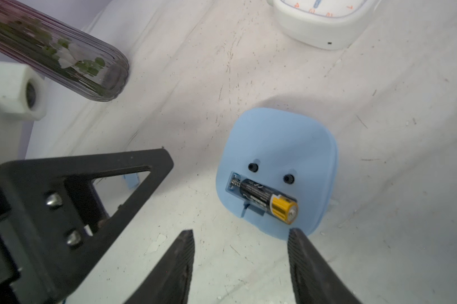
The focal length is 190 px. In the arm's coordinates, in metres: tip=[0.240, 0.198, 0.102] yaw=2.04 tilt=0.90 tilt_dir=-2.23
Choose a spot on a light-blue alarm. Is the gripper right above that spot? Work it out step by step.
Light-blue alarm: at (279, 142)
Where the gripper would land: (273, 227)
Error right in the picture: about 0.007 m
Error up in the picture: about 0.059 m
Picture right, in the arm's axes = (cos(yaw), sin(yaw)) = (cos(2.04), sin(2.04)) = (-0.452, 0.892)
Picture up, in the arm's axes = (-sin(yaw), cos(yaw)) = (-0.892, -0.452)
Move = error right * picture right + error up * picture up = 0.007 * (-0.452, 0.892) + 0.059 * (-0.892, -0.452) = (-0.056, -0.020) m
Goal = tip + move = (0.240, 0.198) + (-0.056, -0.020) = (0.184, 0.178) m
Distance to move = sqrt((-0.056)^2 + (-0.020)^2) = 0.059 m
Lined up (within 0.02 m)? 0.059 >= 0.02, so no
